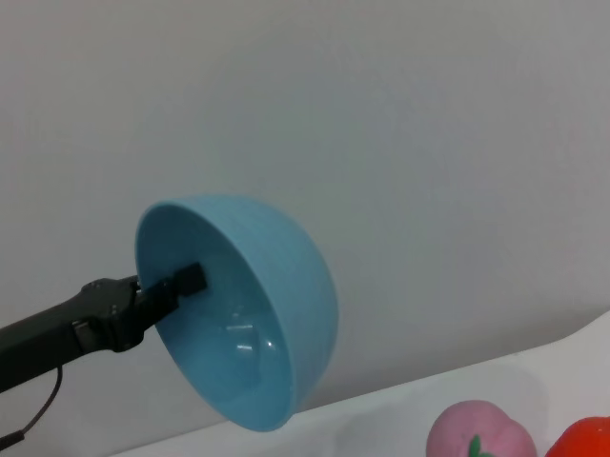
hey which is further back, pixel (59, 158) or pixel (545, 98)
Pixel (59, 158)
Give me the depth of pixel (461, 127). A rough figure will do.
About 459 millimetres
Pixel (30, 212): less than 300 millimetres from camera? Yes or no?
No
